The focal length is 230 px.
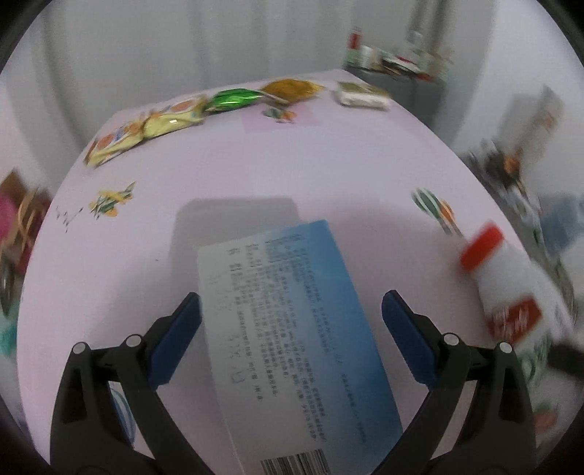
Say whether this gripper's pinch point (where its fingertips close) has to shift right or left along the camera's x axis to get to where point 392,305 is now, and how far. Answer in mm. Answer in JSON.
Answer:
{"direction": "right", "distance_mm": 48}

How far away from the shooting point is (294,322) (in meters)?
0.089

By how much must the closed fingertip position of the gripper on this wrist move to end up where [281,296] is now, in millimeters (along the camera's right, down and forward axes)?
(-5, -7, -35)

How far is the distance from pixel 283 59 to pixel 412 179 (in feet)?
2.691

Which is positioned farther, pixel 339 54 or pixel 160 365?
pixel 339 54

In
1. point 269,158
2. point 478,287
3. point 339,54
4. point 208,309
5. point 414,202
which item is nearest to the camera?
point 208,309

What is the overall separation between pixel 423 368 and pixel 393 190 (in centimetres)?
15.5

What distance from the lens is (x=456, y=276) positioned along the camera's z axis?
0.133 meters

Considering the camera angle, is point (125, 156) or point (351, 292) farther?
point (125, 156)

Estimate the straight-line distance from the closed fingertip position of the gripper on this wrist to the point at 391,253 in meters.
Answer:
0.074

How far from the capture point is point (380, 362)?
0.078 metres

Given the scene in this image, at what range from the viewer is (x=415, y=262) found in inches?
5.55

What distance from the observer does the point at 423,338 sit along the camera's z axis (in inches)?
2.70

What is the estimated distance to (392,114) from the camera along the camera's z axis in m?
0.286

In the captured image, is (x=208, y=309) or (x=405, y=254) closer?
(x=208, y=309)

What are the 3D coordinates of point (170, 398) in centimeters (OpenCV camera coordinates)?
(-7.0, 9.4, 8.7)

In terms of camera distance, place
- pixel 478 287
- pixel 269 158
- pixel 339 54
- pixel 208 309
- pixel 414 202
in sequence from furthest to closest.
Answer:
1. pixel 339 54
2. pixel 269 158
3. pixel 414 202
4. pixel 478 287
5. pixel 208 309

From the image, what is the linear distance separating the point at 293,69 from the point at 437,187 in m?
0.840

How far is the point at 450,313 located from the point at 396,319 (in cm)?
6.7

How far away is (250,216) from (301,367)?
0.112 meters

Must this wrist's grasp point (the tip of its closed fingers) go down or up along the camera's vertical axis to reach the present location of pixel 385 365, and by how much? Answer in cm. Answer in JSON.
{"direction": "down", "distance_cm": 4.0}

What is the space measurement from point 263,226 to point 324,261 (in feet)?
0.214

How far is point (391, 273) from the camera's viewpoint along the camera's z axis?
137 mm

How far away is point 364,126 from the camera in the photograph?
0.251 meters

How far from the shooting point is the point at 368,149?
0.218 m

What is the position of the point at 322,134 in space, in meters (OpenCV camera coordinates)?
(0.034, -0.111, 0.233)

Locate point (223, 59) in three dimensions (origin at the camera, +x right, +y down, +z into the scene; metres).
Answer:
(-0.267, -0.667, 0.640)
